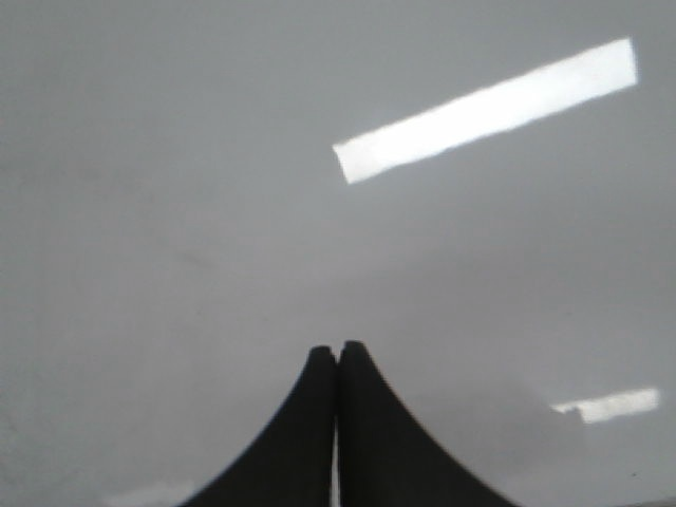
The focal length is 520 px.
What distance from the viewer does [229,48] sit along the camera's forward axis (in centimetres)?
33.2

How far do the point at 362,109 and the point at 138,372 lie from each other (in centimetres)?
20.3

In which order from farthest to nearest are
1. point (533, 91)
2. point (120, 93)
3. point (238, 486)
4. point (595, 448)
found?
1. point (120, 93)
2. point (533, 91)
3. point (595, 448)
4. point (238, 486)

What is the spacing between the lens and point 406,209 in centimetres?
28.3

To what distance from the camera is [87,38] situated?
1.203ft

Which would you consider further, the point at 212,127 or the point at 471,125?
the point at 212,127

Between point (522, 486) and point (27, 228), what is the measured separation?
0.337 meters

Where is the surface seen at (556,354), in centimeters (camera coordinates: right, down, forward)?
(10.3, 5.4, 25.1)

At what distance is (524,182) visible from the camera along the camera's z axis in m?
0.269

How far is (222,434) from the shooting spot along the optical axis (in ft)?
0.944

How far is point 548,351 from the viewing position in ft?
0.828

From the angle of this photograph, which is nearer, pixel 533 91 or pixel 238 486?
pixel 238 486

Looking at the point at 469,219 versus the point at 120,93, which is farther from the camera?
the point at 120,93

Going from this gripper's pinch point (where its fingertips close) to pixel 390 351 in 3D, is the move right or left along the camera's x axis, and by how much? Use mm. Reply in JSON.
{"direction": "right", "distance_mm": 24}

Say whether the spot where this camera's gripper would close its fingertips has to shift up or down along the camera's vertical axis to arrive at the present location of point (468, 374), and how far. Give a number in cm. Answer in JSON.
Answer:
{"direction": "down", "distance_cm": 3.4}

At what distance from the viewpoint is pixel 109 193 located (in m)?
0.337

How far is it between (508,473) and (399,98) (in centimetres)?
20.3

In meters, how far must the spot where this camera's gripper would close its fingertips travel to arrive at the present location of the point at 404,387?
0.159

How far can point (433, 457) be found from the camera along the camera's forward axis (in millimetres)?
72

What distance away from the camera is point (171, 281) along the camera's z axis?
1.026 ft

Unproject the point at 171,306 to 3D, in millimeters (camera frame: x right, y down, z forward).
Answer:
(-102, 38, 310)

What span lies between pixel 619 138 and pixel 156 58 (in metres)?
0.284

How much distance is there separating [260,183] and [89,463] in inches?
7.57

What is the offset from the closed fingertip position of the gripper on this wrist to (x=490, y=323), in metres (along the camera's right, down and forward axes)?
(0.074, 0.009, 0.144)

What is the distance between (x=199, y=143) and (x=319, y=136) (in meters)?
0.080

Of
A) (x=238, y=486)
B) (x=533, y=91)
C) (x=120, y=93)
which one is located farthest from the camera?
(x=120, y=93)

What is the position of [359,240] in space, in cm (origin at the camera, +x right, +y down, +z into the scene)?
(1.0, -0.1, 28.6)
